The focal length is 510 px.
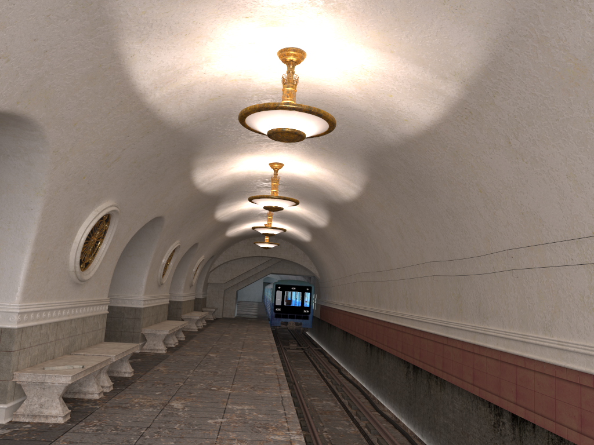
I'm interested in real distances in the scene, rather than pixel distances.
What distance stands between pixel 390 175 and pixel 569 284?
361cm

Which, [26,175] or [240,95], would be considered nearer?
[26,175]

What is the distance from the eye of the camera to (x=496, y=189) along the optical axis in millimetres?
5701

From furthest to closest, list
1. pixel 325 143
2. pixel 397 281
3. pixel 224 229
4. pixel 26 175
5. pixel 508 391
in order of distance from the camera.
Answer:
1. pixel 224 229
2. pixel 397 281
3. pixel 325 143
4. pixel 508 391
5. pixel 26 175

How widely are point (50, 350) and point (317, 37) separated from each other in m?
4.94

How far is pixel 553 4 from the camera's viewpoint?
3.41m

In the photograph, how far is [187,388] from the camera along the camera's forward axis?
7710mm

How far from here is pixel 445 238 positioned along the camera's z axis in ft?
25.3

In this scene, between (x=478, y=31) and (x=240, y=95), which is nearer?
(x=478, y=31)

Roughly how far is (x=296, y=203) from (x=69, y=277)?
447 cm

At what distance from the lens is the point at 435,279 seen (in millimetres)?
8639

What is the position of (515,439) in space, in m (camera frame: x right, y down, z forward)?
(2.58, 2.57, 6.08)

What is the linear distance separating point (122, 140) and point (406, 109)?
3347 millimetres

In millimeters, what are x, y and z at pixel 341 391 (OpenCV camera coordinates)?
(1187, 4466, 13588)

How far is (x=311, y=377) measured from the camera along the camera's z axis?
1634cm

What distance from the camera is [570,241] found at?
481cm

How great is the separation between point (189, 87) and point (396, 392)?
8.24 meters

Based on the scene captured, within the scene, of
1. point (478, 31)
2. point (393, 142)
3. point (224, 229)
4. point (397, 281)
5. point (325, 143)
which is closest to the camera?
point (478, 31)

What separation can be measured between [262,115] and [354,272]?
1110 centimetres

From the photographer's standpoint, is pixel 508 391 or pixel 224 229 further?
pixel 224 229

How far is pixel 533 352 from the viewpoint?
221 inches

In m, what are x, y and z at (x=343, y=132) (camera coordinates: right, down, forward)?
(0.68, -1.32, 7.51)

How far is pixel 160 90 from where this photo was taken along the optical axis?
5.55m
